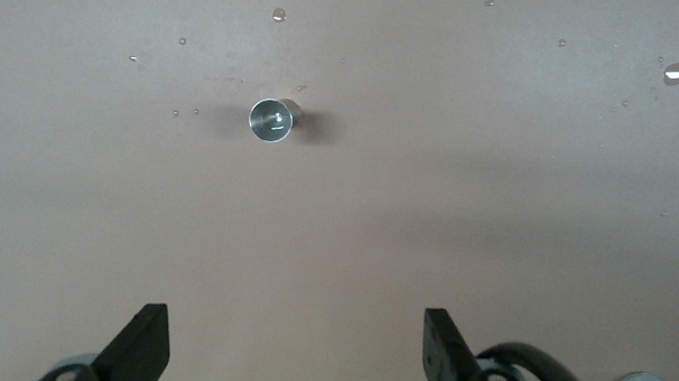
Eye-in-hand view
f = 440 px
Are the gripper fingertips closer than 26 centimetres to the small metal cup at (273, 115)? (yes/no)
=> No
